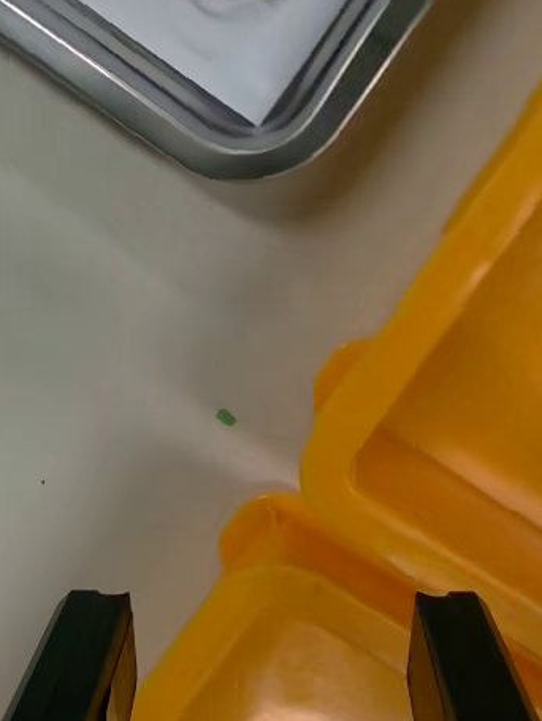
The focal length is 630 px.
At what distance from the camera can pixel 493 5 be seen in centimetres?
21.1

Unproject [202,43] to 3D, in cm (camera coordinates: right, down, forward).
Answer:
(-2.5, -11.6, 21.9)

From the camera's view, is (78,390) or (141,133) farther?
(78,390)

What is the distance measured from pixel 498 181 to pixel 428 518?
10.6 cm

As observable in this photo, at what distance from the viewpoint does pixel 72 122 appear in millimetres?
227

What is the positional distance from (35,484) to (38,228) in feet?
0.35

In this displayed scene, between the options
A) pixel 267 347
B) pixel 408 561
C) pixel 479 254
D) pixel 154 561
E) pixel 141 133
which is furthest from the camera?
pixel 154 561

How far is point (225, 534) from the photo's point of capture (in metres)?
0.27

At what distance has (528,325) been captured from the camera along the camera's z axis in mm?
241

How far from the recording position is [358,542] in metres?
0.19

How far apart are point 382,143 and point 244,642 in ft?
0.72

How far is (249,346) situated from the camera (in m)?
0.25

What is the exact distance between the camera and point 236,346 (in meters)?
0.25

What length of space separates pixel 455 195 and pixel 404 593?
14.2 centimetres

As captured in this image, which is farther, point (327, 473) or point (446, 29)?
point (446, 29)

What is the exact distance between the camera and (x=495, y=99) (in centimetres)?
22.0

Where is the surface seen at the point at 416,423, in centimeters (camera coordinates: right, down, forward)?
(5.8, 2.5, 25.3)

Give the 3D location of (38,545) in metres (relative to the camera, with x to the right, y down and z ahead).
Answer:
(-0.099, 0.079, 0.274)

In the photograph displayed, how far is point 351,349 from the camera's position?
0.24m

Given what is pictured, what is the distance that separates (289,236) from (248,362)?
0.05 meters

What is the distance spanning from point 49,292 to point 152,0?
116 mm

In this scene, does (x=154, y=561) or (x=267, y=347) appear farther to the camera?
(x=154, y=561)

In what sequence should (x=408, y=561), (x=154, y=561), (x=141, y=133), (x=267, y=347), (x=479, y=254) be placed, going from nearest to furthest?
(x=479, y=254), (x=408, y=561), (x=141, y=133), (x=267, y=347), (x=154, y=561)
